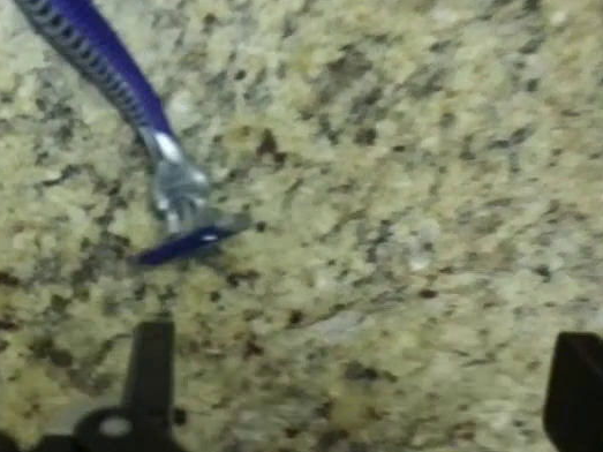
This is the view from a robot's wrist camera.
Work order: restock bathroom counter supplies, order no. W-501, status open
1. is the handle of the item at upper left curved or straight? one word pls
Curved
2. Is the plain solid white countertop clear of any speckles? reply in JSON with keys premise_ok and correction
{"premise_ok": false, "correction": "The surface isn't plain white, it's yellowish-beige with dark speckles."}
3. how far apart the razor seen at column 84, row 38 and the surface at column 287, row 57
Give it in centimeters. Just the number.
6.2
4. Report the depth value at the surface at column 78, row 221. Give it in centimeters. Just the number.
24.7
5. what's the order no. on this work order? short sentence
The work order number is W-501.
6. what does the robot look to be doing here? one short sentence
It looks to be reaching for a razor on a speckled stone surface.
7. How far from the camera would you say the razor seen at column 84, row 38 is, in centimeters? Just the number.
23.9
